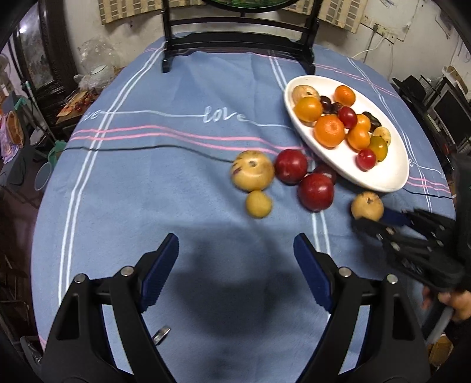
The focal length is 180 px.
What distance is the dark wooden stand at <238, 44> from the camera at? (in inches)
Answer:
13.2in
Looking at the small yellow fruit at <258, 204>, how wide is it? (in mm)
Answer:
27mm
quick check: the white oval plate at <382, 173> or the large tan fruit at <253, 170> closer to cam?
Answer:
the large tan fruit
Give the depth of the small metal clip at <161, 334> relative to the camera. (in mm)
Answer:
120mm
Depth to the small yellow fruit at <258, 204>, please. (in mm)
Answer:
173mm
